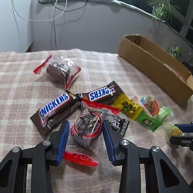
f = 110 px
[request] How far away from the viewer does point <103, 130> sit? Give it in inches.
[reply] 4.1 inches
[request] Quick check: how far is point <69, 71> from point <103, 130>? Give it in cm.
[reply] 11.6 centimetres
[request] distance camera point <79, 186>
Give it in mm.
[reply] 90 millimetres
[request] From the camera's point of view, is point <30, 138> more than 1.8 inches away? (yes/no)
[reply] Yes
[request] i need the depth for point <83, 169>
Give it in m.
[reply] 0.106 metres
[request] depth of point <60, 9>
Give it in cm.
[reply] 41.2 centimetres
